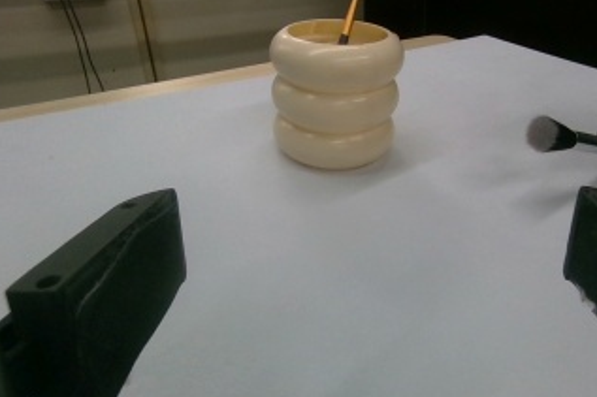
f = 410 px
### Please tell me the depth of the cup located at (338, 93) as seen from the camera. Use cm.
Estimated at 29.0 centimetres.

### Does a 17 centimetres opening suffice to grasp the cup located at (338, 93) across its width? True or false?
true

